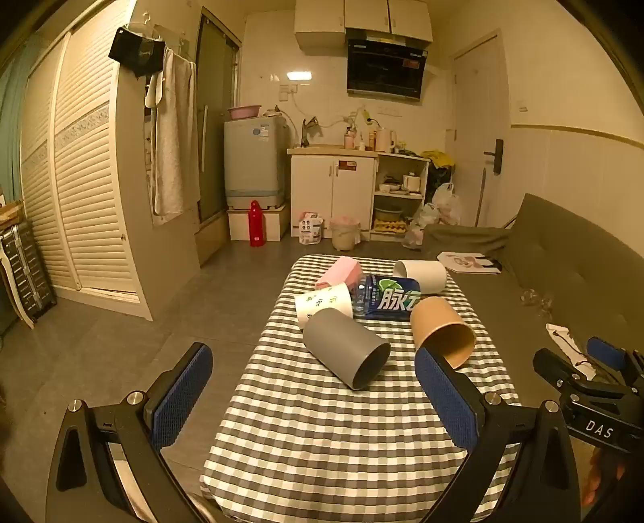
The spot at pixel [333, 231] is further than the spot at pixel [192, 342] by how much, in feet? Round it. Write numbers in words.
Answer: three feet
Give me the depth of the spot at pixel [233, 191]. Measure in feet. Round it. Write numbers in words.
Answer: six feet
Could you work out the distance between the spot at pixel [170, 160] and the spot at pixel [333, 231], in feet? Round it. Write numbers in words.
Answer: four feet
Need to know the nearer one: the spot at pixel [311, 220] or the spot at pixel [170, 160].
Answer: the spot at pixel [170, 160]
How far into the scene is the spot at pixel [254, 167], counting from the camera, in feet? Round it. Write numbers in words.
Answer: six feet
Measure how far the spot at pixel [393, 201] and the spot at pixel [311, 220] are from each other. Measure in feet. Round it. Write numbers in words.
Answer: three feet
